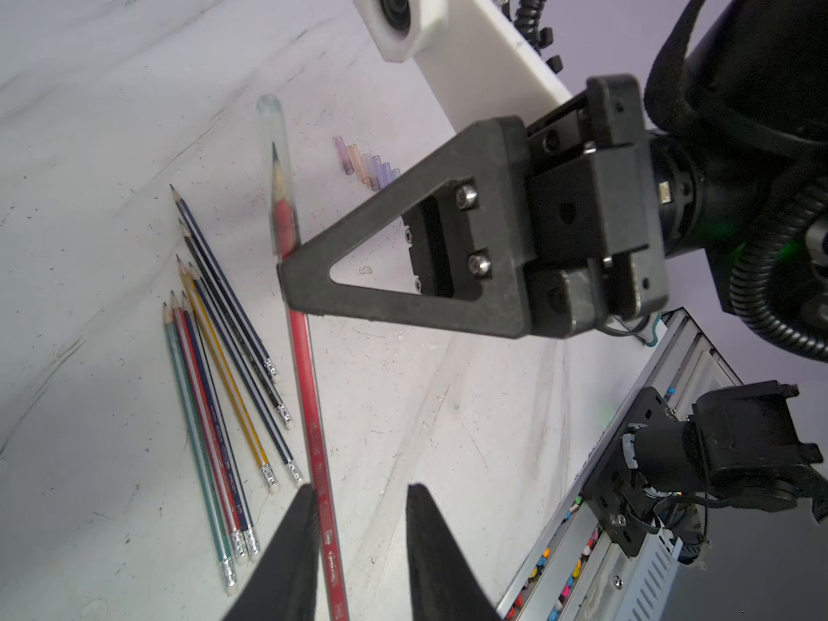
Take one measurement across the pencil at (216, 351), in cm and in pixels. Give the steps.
Physical size: about 18.6 cm
Edges: (177, 257), (274, 491)
Apparent size = sqrt((274 - 177)^2 + (491 - 257)^2) = 253 px
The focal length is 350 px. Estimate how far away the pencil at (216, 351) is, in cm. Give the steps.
Distance = focal length * physical size / apparent size = 350 * 18.6 / 253 = 25.7 cm
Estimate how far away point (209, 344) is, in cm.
26.6
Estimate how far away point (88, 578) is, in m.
0.20
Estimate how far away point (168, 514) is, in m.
0.22
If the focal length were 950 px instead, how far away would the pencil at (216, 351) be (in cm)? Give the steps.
Distance = focal length * physical size / apparent size = 950 * 18.6 / 253 = 69.8 cm
